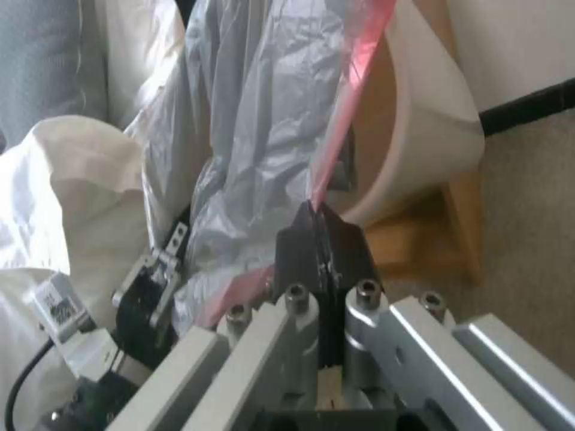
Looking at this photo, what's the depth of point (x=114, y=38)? It's 0.444 meters away.
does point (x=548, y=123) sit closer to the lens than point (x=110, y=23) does no
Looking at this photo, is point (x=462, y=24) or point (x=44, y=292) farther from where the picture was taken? The farther one is point (x=462, y=24).
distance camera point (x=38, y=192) The depth is 0.261 meters.
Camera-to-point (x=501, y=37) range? Its depth is about 0.601 meters.
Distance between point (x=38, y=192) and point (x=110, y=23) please About 0.273 meters, straight-line.
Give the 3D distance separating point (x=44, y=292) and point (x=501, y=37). They're about 0.829 meters apart.
